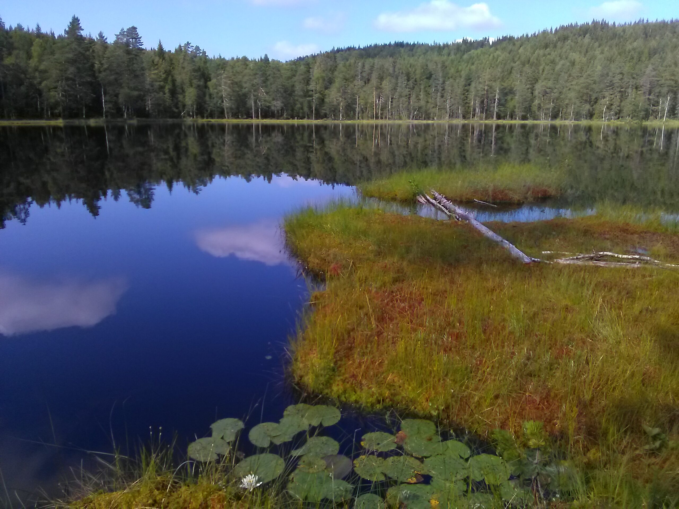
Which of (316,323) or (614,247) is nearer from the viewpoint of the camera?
(316,323)

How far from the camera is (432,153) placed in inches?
1298

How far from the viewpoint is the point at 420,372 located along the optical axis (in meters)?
5.26

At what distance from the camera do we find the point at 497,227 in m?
12.1

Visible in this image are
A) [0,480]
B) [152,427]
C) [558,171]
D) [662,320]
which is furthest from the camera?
[558,171]

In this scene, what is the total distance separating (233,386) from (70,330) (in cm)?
302

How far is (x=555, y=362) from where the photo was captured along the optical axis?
525 centimetres

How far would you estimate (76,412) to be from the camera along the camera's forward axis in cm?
496

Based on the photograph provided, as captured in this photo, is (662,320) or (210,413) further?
(662,320)

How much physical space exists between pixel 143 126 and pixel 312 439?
69.1 m

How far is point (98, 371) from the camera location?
5816 mm

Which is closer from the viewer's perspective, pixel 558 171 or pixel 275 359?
pixel 275 359

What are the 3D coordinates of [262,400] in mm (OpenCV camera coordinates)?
(-880, 1667, 5320)

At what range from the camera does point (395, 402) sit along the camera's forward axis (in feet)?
16.9

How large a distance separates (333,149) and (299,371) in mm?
32401

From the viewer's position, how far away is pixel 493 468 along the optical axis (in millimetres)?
3836

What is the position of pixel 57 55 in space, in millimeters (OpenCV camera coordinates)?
(-36766, -26064, 61062)

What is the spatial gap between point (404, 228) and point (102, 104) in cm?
6909

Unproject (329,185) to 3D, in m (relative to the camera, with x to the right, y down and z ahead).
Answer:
(-0.48, -3.15, 21.38)

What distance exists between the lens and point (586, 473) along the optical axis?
383 cm

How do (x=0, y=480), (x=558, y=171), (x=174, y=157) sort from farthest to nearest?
1. (x=174, y=157)
2. (x=558, y=171)
3. (x=0, y=480)

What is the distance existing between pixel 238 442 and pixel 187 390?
1375 millimetres

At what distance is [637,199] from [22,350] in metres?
18.8
